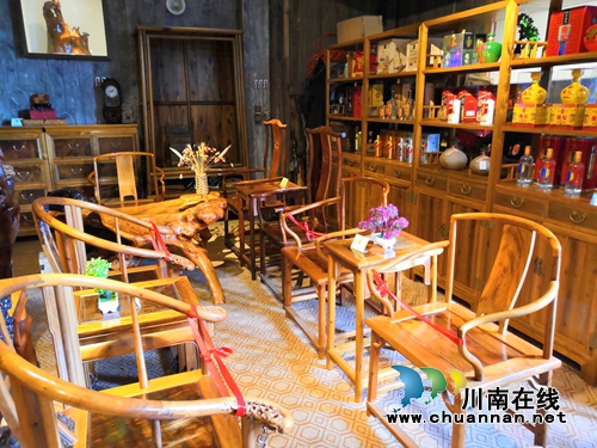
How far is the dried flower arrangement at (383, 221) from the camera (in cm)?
244.8
